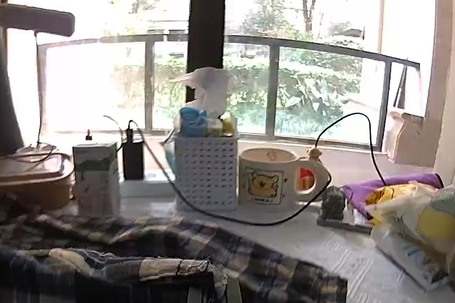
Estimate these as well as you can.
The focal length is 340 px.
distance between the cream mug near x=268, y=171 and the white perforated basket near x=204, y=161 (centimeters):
9.6
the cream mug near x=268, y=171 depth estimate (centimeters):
49.3
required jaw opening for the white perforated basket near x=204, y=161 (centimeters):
9.1
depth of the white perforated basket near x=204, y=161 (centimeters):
49.1
